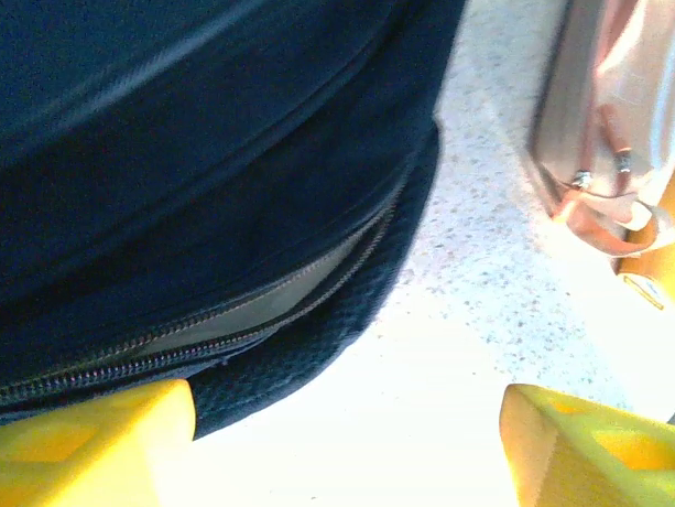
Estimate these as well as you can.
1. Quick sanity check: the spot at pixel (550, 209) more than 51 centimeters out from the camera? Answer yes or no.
No.
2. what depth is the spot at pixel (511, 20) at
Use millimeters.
256 millimeters, roughly.
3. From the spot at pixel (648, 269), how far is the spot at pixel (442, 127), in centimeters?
19.3 centimeters
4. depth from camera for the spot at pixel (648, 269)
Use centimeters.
Looks like 29.7 centimeters.
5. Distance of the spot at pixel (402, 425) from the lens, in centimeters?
Roughly 21.5 centimeters.
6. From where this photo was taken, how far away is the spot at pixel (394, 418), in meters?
0.213 meters or so.
